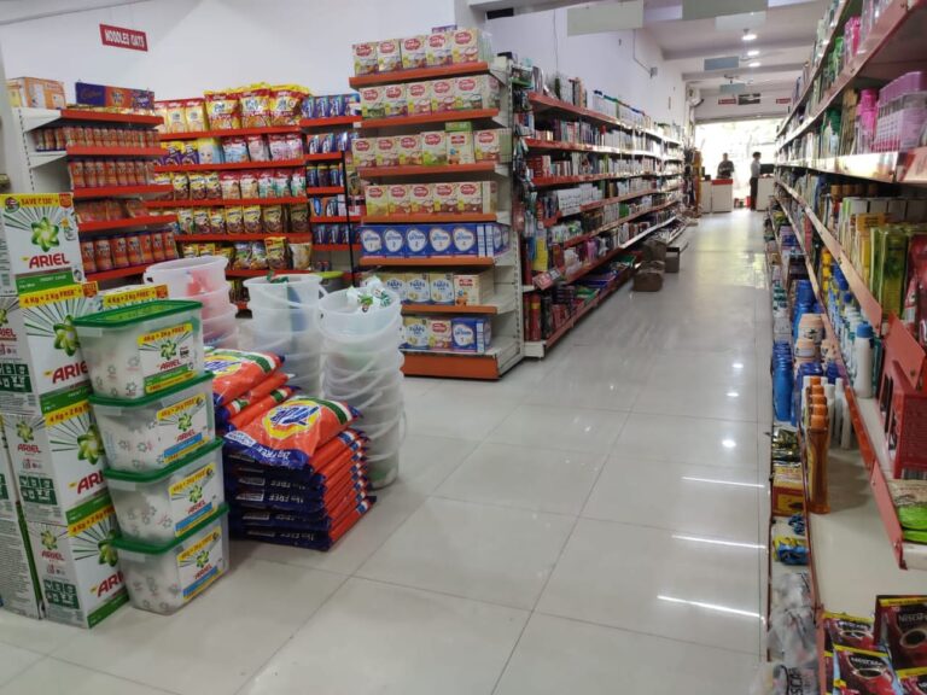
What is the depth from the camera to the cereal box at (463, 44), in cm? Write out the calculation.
Edge pixels: (465, 29), (465, 64)
Physical size across the view: about 23.9 cm
Apparent size = 64 - 29 = 35 px
Focal length: about 670 px
Distance from the camera = focal length * physical size / apparent size = 670 * 23.9 / 35 = 457.5 cm
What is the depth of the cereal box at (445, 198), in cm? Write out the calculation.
Edge pixels: (445, 182), (445, 213)
Physical size across the view: about 22.0 cm
Apparent size = 213 - 182 = 31 px
Distance from the camera = focal length * physical size / apparent size = 670 * 22.0 / 31 = 475.5 cm
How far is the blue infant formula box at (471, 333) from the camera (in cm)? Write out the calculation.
Edge pixels: (451, 335), (491, 335)
Physical size across the view: about 29.4 cm
Apparent size = 491 - 451 = 40 px
Distance from the camera = focal length * physical size / apparent size = 670 * 29.4 / 40 = 492.4 cm
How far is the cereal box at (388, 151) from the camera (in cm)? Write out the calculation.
Edge pixels: (387, 136), (387, 166)
Physical size across the view: about 21.9 cm
Apparent size = 166 - 136 = 30 px
Distance from the camera = focal length * physical size / apparent size = 670 * 21.9 / 30 = 489.1 cm
